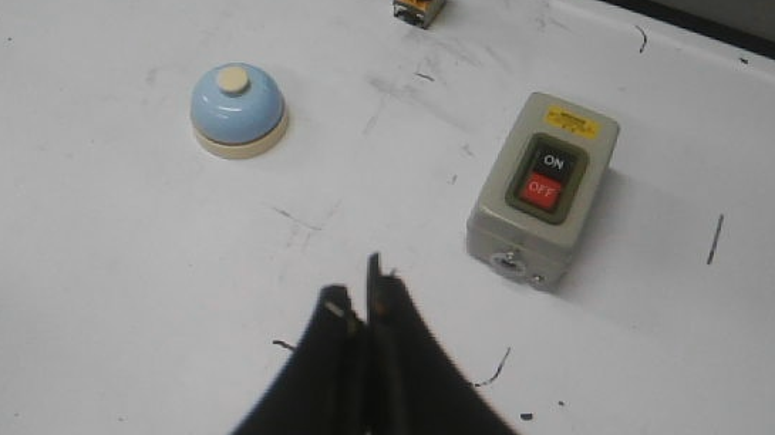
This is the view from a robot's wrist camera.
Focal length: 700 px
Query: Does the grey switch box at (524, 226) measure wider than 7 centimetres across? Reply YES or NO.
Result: NO
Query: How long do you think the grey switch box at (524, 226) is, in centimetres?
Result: 10.5 centimetres
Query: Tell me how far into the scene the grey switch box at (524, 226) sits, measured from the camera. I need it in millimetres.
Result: 363 millimetres
